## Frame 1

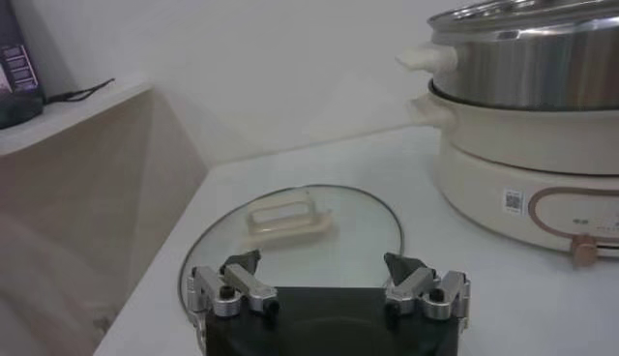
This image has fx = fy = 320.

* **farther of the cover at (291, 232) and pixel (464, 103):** the cover at (291, 232)
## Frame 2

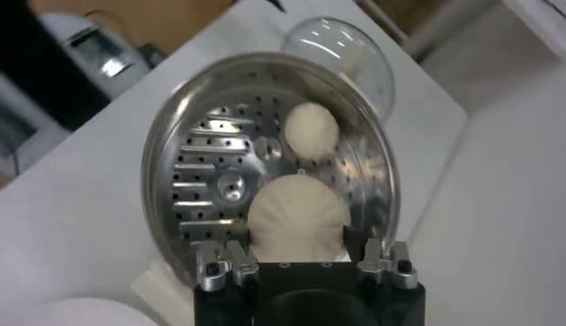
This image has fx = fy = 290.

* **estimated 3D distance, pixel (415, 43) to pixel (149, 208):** 63.4 inches
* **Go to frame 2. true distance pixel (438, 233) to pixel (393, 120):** 10.5 inches
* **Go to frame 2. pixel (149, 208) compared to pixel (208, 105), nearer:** pixel (149, 208)
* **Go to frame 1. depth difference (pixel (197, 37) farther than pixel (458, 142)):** 10.3 inches
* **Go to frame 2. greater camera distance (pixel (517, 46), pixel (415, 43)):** pixel (415, 43)
